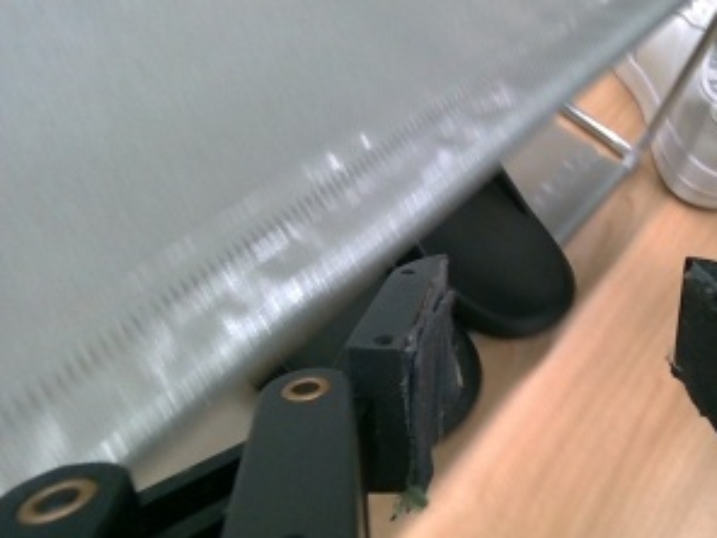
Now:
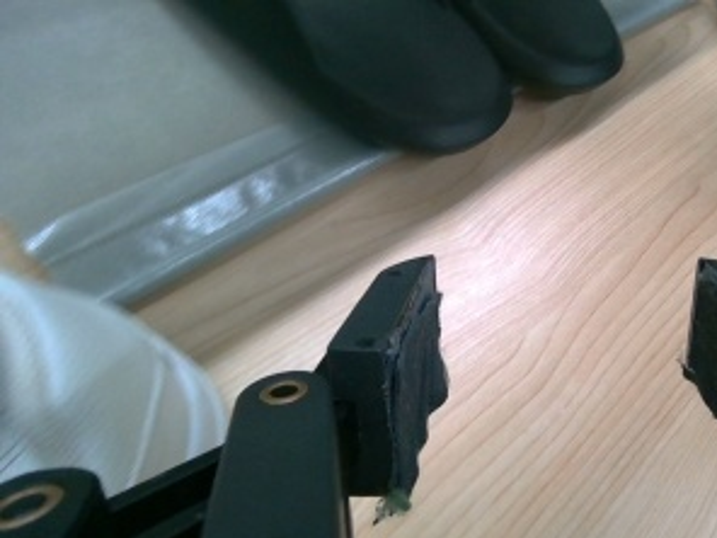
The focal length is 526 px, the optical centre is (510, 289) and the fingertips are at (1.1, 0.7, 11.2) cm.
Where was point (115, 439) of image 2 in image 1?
out of view
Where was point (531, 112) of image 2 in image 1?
[499, 344]
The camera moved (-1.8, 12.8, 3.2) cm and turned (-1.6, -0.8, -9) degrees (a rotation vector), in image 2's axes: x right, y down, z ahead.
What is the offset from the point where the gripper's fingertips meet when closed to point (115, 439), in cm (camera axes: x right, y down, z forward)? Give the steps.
In image 1: out of view, so can't triangulate
Depth ~ 12.9 cm
Right of the camera = (x - centre x) * depth / focal length = (115 - 510) * 12.9 / 526 = -9.7 cm
Down from the camera = (y - centre y) * depth / focal length = (439 - 289) * 12.9 / 526 = 3.7 cm
From the fingertips = (right, down, depth) - fingertips = (-9.7, 3.7, 12.9) - (1.1, 0.7, 11.2) = (-10.8, 3.0, 1.7) cm
Would closing now pinch that exact spot? no
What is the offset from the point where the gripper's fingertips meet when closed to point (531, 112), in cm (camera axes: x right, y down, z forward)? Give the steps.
In image 1: (499, 344)
Lens distortion: small
Without the rotation = (499, 344) rotated by (1.6, 0.8, 9) degrees = (499, 327)
Parallax in y = 327 - 112 = 215 px
Pixels from centre = 327 - 289 = 38 px
Depth = (focal length * move down - pixels from centre * move ahead) / parallax = (526 * 12.8 - 38 * 3.2) / 215 = (6732.8 - 121.6) / 215 = 6611.2 / 215 = 30.7 cm
Right of the camera = (x - centre x) * depth / focal length = (531 - 510) * 30.7 / 526 = 1.2 cm
Down from the camera = (y - centre y) * depth / focal length = (112 - 289) * 30.7 / 526 = -10.3 cm
From the fingertips = (right, down, depth) - fingertips = (1.2, -10.3, 30.7) - (1.1, 0.7, 11.2) = (0.1, -11.0, 19.5) cm
Would closing now pinch that exact spot? no
